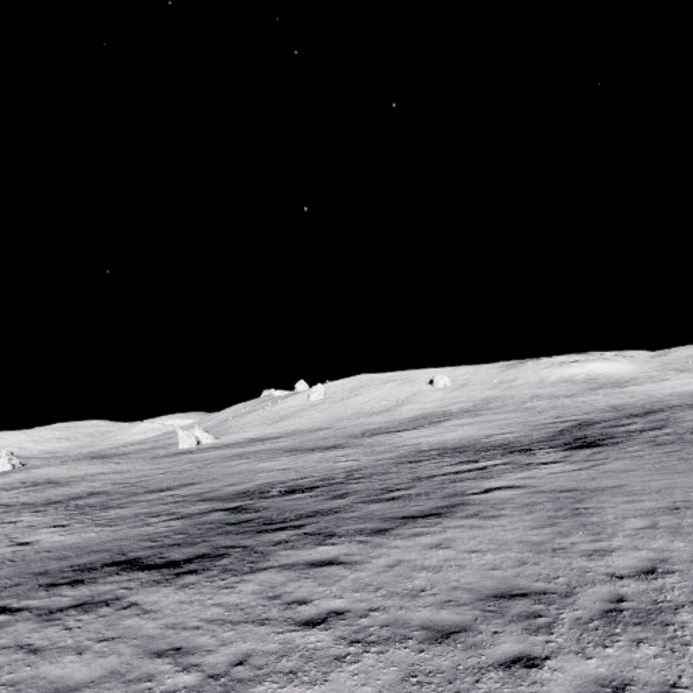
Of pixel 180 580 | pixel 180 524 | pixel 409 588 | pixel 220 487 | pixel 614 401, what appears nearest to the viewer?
pixel 409 588

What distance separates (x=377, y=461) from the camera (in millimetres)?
27492

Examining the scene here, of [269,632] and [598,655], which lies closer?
[598,655]

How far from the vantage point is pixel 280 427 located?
231ft

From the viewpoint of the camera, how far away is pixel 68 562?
13.2m

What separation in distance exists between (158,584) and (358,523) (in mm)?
5829

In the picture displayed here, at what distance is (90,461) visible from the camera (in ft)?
189

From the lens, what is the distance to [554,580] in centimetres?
811

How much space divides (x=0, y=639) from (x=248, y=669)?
5792 mm

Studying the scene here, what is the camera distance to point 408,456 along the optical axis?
28.1 m

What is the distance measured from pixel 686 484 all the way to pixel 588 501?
2.91m

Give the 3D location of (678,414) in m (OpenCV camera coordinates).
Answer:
(21.71, 4.54, 30.82)

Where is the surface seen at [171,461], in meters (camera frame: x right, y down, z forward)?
(-19.79, 13.11, 47.90)

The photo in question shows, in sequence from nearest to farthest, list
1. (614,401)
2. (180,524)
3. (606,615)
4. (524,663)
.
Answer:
(524,663), (606,615), (180,524), (614,401)

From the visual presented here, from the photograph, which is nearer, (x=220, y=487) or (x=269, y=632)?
(x=269, y=632)

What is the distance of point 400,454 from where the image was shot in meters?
29.3

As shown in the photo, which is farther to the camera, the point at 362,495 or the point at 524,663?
the point at 362,495

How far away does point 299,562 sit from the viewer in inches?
419

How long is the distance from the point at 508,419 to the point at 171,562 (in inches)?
1433

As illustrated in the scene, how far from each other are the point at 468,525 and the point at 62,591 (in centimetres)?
1047

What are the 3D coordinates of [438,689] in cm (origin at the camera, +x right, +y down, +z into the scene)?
(107, 414, 550)

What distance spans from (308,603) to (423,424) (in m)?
40.8

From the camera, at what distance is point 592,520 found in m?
11.1
